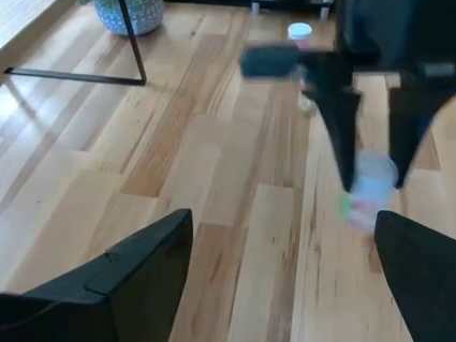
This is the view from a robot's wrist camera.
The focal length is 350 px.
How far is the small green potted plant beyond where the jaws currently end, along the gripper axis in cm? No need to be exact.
Around 40 cm to go.

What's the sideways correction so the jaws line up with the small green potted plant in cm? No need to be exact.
Probably 17 cm to the left.

